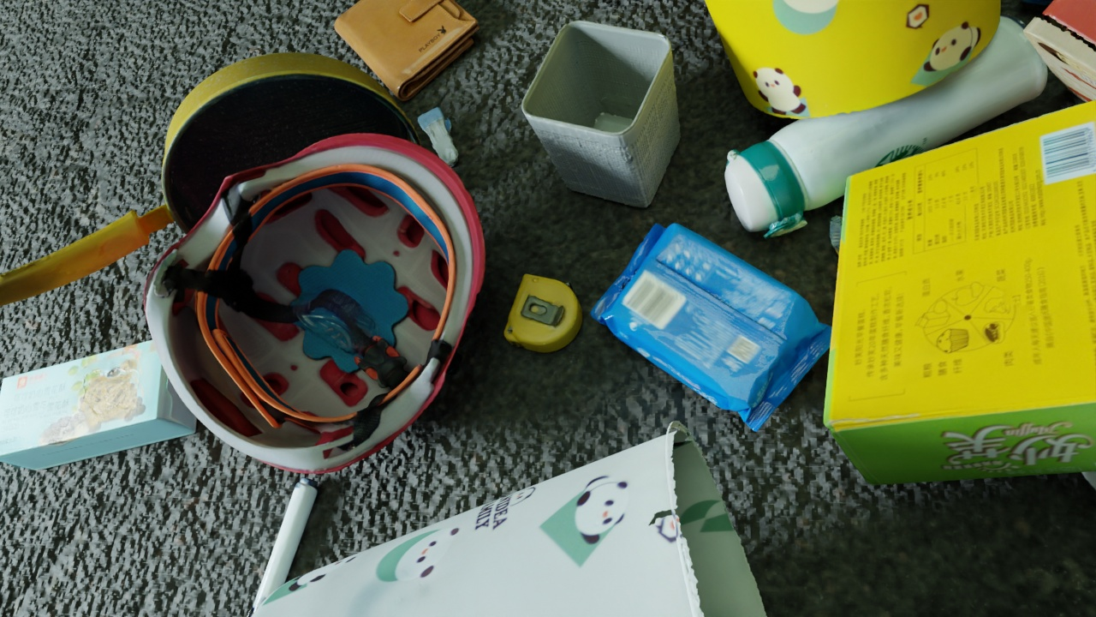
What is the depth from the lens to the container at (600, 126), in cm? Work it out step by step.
Edges: (602, 24), (602, 199)
Actual size parallel to the image plane ≈ 13.6 cm
Apparent size = 199 - 24 = 175 px
Focal length ≈ 790 px
Distance = focal length × actual size / apparent size = 790 × 13.6 / 175 = 61.4 cm
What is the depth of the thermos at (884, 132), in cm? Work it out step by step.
Edges: (732, 207), (1040, 57)
Actual size parallel to the image plane ≈ 25.0 cm
Apparent size = √((1040 - 732)² + (207 - 57)²) = 343 px
Distance = focal length × actual size / apparent size = 790 × 25.0 / 343 = 57.6 cm
